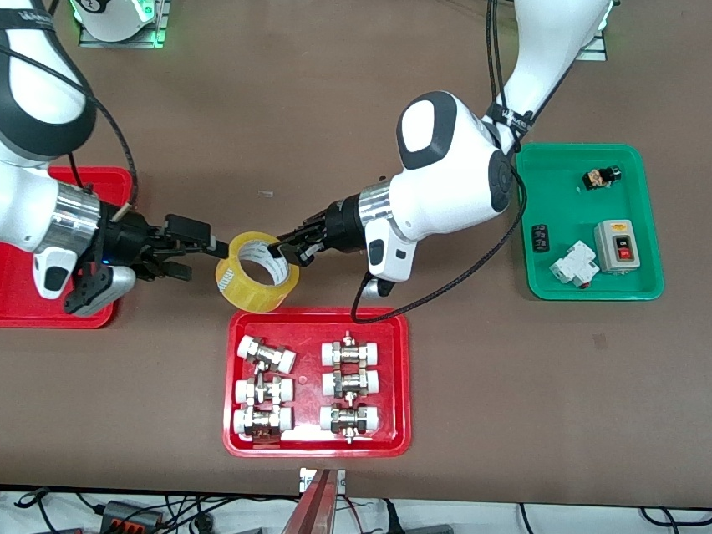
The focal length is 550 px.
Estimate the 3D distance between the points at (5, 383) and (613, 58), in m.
1.45
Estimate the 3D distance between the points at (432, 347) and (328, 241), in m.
0.43
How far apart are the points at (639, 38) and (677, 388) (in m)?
0.79
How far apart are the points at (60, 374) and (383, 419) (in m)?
0.61
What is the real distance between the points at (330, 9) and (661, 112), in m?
0.78
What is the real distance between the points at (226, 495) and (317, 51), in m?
0.94
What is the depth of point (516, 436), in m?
0.99
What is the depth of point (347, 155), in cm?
117.9
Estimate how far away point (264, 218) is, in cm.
113.1
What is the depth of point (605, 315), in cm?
106.2
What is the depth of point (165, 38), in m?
1.28
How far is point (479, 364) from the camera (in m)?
1.03
